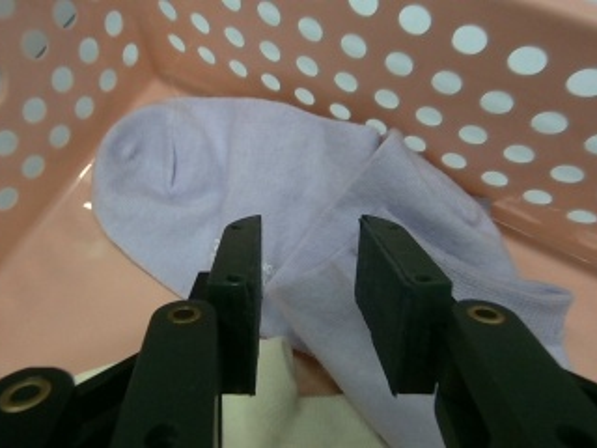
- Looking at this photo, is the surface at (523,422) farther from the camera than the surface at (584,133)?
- No.
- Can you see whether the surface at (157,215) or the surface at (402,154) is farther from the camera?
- The surface at (157,215).
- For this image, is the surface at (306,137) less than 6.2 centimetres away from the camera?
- No.
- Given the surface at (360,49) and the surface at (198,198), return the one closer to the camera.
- The surface at (360,49).
